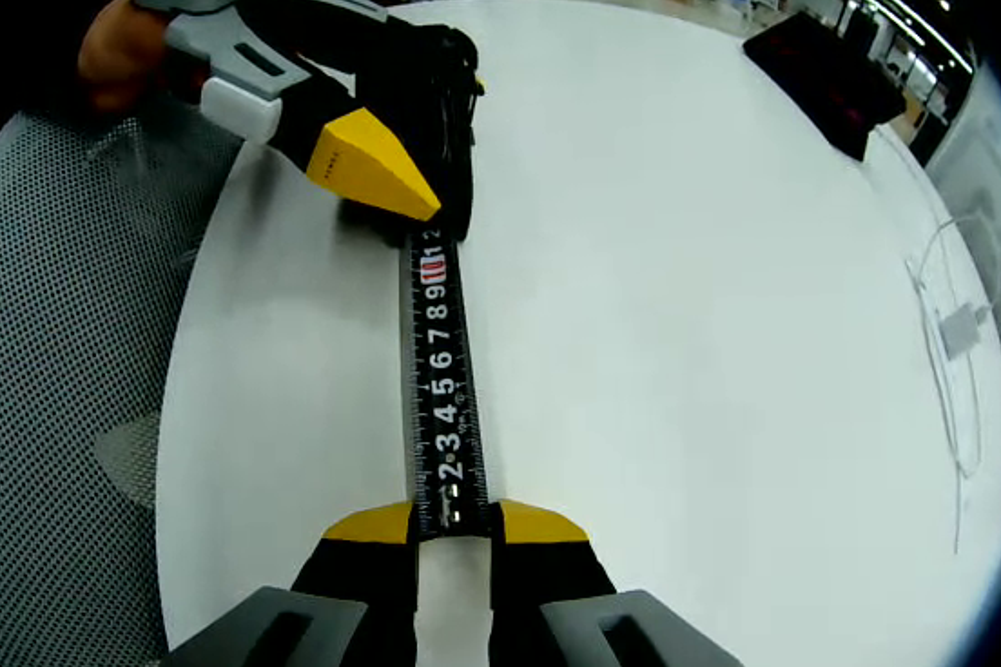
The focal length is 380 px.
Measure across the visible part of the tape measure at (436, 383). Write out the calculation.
Real size ≈ 2.2 cm
Edge pixels: (404, 385), (471, 381)
Size in pixels = √((471 − 404)² + (385 − 381)²) = 67 px
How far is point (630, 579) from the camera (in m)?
0.109
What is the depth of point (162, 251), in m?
0.190
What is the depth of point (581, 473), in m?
0.130
